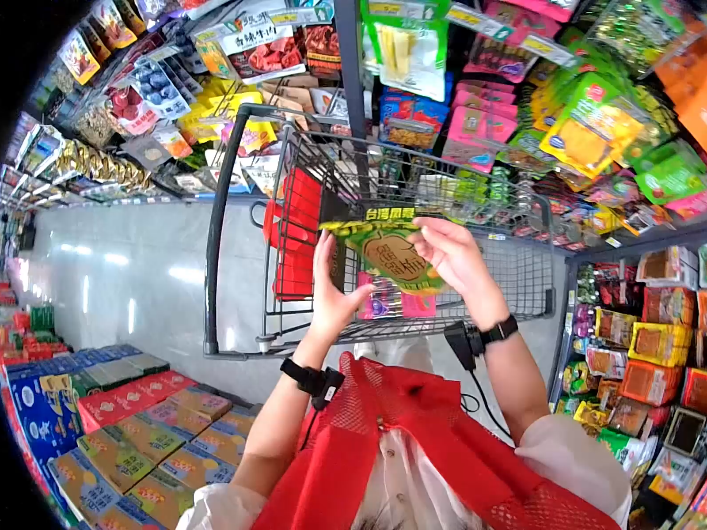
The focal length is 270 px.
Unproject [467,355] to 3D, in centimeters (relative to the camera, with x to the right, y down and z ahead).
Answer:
(15.5, 12.5, 33.6)

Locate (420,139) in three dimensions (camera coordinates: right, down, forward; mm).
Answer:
(193, -391, 760)

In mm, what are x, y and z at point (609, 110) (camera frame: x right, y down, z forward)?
(489, -340, 294)

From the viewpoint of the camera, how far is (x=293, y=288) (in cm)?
60.8

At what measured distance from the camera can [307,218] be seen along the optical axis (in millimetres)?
610

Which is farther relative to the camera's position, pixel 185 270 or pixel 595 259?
pixel 185 270

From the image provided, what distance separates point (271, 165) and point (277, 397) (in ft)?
3.034

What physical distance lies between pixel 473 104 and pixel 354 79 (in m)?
0.402

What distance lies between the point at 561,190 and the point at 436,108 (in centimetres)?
73.2

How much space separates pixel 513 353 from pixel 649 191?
780 mm

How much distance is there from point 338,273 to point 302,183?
27.1cm

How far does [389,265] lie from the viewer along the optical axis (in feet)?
1.543

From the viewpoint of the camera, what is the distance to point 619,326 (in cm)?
81.6

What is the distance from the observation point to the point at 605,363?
2.716 ft

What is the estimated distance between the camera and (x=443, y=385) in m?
0.468

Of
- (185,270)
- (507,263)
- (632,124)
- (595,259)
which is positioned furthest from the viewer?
(185,270)

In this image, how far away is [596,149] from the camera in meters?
0.397

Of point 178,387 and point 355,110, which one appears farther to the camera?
point 178,387

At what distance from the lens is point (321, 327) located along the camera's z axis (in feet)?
1.230

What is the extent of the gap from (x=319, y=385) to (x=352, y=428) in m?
0.084

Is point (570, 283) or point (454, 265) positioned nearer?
point (454, 265)

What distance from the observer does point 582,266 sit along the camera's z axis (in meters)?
1.126

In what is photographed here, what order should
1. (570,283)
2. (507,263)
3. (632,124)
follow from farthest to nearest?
1. (570,283)
2. (507,263)
3. (632,124)
